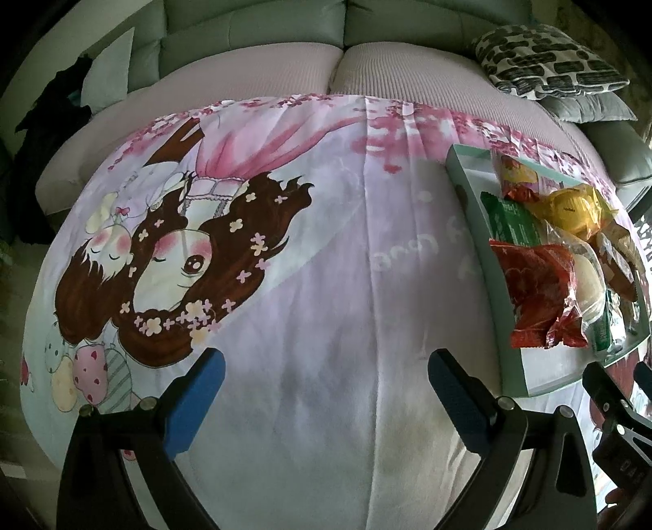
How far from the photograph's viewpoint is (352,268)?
178mm

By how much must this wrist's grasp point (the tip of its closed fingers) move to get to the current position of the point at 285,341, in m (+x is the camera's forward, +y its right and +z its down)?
(0.028, -0.025, 0.005)

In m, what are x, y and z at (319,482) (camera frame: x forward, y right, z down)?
(0.118, -0.003, 0.125)

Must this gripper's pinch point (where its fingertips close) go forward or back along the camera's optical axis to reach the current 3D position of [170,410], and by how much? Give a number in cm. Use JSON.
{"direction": "back", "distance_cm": 6.9}

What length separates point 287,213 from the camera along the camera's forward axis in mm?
201

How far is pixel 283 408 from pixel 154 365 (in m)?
0.105

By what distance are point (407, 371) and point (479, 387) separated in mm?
75

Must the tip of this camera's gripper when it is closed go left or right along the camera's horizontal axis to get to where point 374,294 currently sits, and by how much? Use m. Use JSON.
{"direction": "right", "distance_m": 0.034}

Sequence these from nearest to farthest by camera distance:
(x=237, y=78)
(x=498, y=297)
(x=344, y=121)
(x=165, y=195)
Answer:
(x=498, y=297) < (x=165, y=195) < (x=344, y=121) < (x=237, y=78)

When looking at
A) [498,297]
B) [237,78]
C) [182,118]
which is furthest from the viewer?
[237,78]

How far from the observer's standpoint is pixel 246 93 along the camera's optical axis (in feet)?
1.158

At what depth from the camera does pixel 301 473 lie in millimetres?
122

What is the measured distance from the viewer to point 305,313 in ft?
0.546

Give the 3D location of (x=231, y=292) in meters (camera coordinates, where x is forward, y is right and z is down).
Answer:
(0.175, -0.068, 0.008)

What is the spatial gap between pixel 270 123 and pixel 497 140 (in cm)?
30.9

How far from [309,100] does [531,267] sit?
33.1 cm

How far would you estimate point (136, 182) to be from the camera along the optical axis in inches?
9.12

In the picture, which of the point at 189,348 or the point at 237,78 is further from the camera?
the point at 237,78

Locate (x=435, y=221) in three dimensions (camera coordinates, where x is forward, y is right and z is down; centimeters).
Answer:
(19.1, 9.2, -4.9)

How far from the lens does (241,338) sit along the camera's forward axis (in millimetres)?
160

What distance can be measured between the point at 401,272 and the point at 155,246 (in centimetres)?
21.8

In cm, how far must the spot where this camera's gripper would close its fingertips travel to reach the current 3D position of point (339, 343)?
2.9

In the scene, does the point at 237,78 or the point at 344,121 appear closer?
the point at 344,121

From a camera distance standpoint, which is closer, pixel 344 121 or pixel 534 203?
pixel 534 203

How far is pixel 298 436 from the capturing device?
0.436 feet

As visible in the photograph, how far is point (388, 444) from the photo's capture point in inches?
5.00

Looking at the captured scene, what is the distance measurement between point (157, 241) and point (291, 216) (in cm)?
13.3
